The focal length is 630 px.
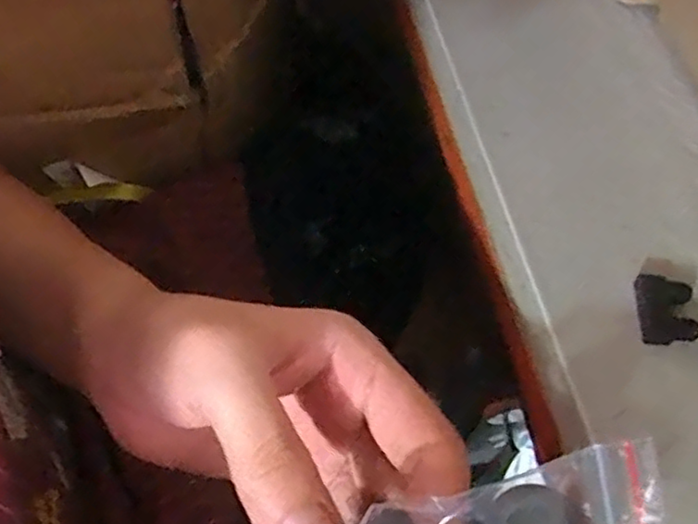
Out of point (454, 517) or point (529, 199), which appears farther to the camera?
point (529, 199)

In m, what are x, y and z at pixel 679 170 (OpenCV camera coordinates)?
(0.144, -0.040, 0.271)

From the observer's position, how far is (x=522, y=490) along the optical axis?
0.159m

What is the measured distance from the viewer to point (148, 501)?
1.009 ft

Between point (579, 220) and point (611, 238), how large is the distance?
1.4 cm

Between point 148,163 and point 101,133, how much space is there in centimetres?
4.0

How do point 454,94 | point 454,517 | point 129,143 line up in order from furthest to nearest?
1. point 129,143
2. point 454,94
3. point 454,517

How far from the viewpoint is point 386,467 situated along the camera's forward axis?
195mm

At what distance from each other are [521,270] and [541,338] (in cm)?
2.8

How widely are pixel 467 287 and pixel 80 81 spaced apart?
10.93 inches

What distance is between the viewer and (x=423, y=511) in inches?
6.37

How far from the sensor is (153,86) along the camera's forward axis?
1.224 ft

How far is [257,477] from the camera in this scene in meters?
0.171

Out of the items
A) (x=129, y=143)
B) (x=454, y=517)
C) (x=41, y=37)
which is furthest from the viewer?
(x=129, y=143)

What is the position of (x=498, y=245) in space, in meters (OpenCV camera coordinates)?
(0.063, -0.007, 0.262)

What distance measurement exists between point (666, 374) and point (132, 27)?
1.032 feet

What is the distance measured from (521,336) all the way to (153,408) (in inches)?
5.45

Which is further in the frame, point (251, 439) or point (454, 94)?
point (454, 94)

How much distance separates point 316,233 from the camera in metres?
0.469

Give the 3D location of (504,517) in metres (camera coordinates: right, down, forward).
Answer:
(0.039, 0.064, 0.156)

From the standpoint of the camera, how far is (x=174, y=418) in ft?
0.629

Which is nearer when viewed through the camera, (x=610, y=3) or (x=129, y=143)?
(x=610, y=3)

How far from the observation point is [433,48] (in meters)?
0.323
